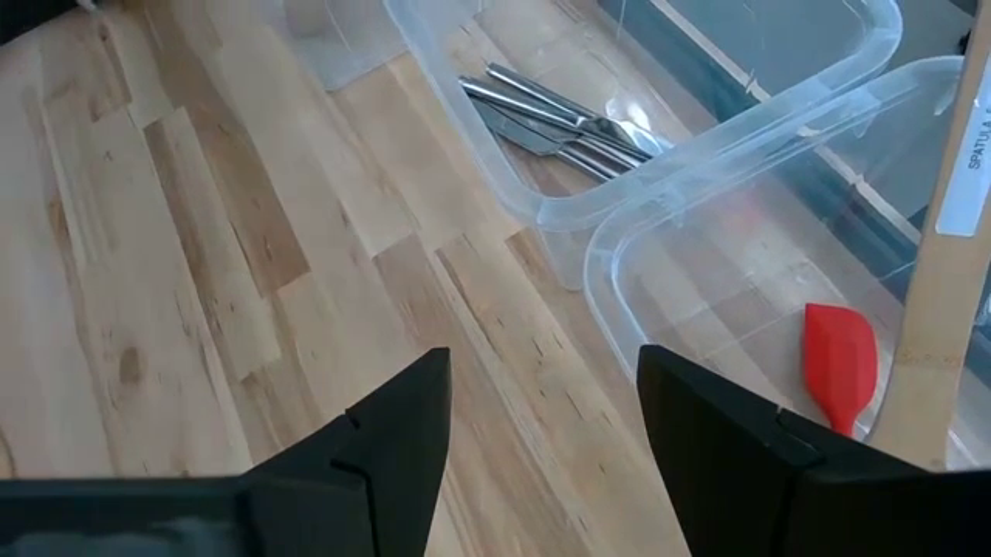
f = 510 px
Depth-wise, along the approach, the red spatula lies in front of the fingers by 6 inches.
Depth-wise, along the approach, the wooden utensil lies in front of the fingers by 4 inches.
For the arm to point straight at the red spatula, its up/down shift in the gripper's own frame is 4 inches down.
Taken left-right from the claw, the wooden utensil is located 6 inches right.
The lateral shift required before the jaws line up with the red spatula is 7 inches right.
